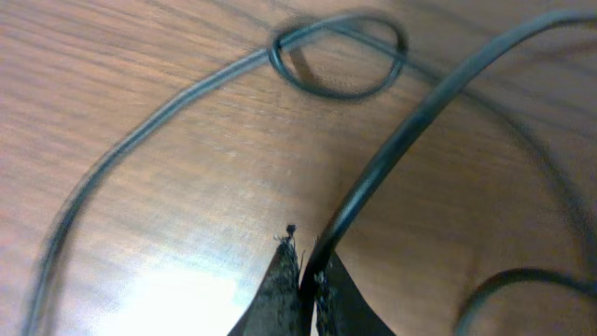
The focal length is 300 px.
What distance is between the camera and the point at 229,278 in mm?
135

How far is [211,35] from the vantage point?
14.6 centimetres

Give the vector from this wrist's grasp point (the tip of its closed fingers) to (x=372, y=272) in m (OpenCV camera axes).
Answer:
(0.034, 0.012, 0.039)

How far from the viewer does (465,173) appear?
5.38 inches

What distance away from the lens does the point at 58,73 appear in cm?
14.6

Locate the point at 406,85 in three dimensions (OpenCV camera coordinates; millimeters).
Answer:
(52, -38, 142)

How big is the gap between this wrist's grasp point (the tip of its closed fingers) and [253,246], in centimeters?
4.5

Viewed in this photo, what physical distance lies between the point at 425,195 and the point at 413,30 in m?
0.079

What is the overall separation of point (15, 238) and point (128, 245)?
5.3 centimetres

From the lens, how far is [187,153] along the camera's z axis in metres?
0.141

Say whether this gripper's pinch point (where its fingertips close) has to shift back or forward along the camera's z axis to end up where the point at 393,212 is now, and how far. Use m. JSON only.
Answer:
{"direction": "forward", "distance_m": 0.041}

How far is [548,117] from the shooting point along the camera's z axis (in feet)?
0.454

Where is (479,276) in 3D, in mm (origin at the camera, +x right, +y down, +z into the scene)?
(81, 48, 132)

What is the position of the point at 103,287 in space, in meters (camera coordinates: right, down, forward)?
(-0.087, 0.055, 0.136)

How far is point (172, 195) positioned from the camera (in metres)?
0.139

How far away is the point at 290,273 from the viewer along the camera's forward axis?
0.080 m

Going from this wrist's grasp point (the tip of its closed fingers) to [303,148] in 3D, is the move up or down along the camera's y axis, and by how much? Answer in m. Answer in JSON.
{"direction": "up", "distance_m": 0.043}

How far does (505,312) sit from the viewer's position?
0.130 meters

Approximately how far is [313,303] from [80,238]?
12.4 cm

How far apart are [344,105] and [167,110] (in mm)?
84

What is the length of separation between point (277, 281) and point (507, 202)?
0.381ft

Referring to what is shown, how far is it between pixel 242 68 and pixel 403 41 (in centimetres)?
7.8
